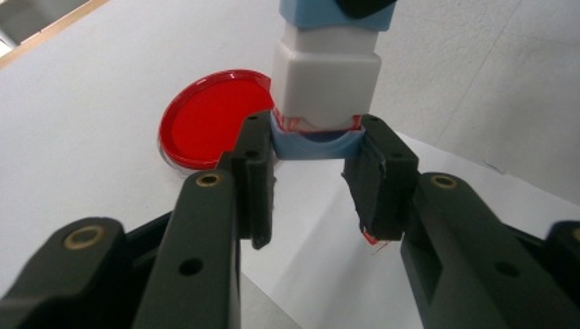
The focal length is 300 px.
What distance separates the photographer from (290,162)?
16.1cm

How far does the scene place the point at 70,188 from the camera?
18.3 cm

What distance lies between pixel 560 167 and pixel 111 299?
0.564 feet

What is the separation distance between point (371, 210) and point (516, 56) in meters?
0.163

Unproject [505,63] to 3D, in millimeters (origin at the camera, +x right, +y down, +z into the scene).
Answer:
(126, -58, 171)

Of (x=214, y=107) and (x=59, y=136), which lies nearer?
(x=214, y=107)

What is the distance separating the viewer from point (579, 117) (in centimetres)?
14.2

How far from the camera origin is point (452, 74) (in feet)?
0.570

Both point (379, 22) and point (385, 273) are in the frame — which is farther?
point (385, 273)

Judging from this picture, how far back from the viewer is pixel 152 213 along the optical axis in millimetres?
160

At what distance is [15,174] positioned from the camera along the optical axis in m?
0.200

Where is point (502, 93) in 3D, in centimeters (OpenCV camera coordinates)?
(11.6, -3.8, 15.9)

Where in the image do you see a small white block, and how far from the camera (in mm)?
(326, 76), 72 mm

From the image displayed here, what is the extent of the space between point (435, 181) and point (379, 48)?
15.5 cm

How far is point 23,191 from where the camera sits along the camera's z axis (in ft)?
0.620

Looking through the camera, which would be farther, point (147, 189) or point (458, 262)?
point (147, 189)

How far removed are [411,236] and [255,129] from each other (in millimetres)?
53

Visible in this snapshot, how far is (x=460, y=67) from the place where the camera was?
176mm
